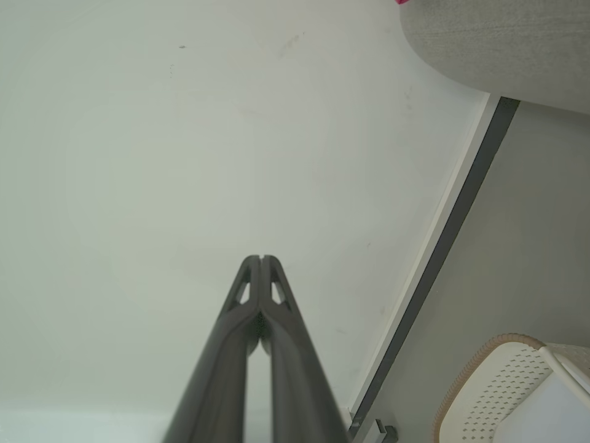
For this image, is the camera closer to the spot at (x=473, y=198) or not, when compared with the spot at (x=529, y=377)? no
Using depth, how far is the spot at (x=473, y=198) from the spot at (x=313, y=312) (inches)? The vector from the spot at (x=473, y=198) to the spot at (x=313, y=312) has a length of 17.2 inches.
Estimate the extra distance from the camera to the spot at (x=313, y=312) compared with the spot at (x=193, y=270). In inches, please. The additional distance from the camera to the spot at (x=313, y=312), beyond the spot at (x=193, y=270), is 4.4 inches.
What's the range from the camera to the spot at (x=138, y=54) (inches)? The camera sees the spot at (x=138, y=54) at a depth of 17.8 inches.
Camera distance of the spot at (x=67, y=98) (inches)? The spot at (x=67, y=98) sits 18.1 inches from the camera.
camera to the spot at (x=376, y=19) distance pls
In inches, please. In this image, the depth of the spot at (x=376, y=19) is roughly 19.2 inches.
